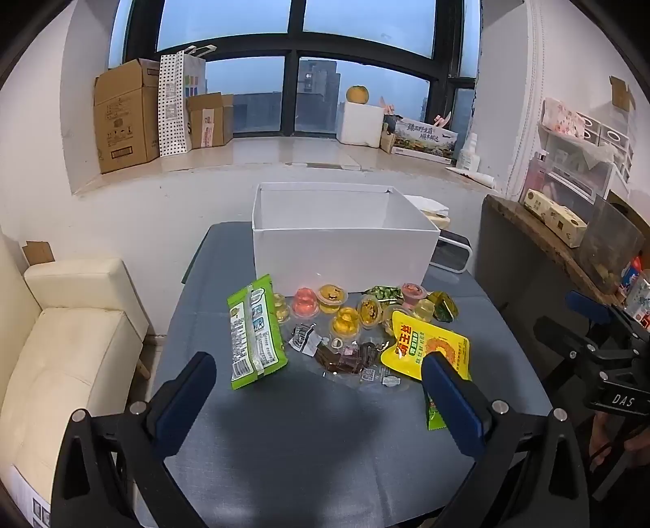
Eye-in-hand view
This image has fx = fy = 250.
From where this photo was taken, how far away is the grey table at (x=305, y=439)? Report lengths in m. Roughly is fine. 0.22 metres
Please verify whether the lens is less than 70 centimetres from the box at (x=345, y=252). yep
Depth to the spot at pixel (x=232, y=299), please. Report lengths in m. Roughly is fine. 0.36 metres
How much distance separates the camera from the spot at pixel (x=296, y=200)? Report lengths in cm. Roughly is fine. 49 centimetres
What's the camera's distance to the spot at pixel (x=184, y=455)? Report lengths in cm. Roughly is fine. 19 centimetres
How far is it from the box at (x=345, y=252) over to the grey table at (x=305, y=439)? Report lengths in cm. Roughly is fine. 25 centimetres
